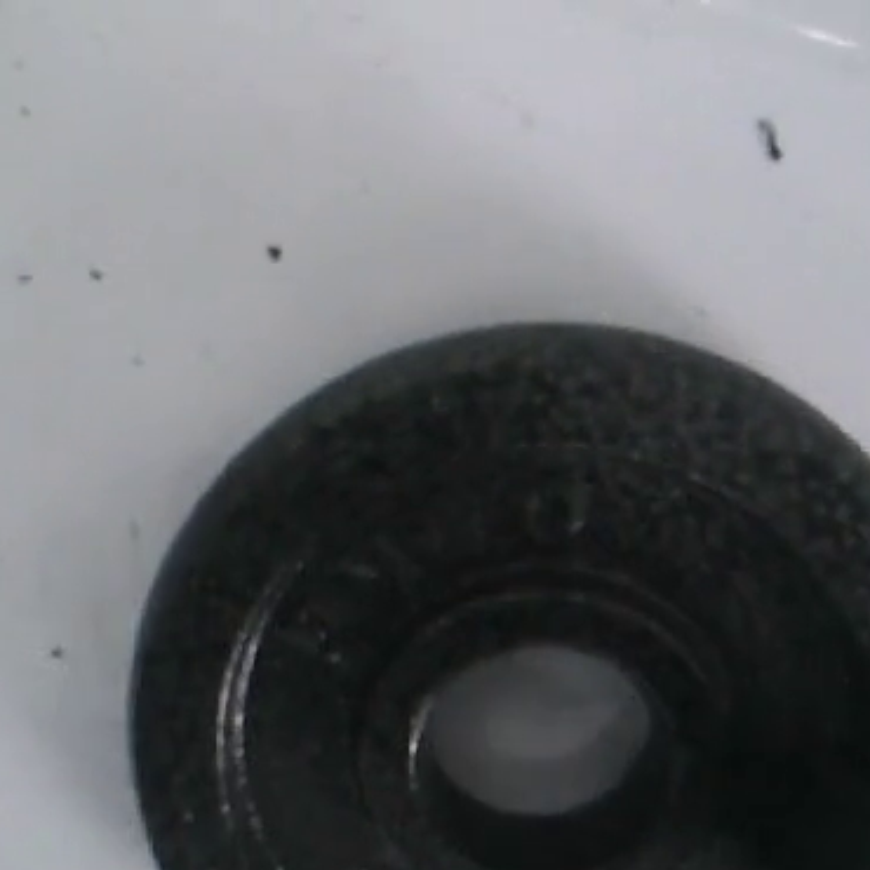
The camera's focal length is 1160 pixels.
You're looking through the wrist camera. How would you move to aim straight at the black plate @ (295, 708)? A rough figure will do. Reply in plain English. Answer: To face the black plate @ (295, 708) head-on, the hand should translate 1 cm left and 1 cm up.
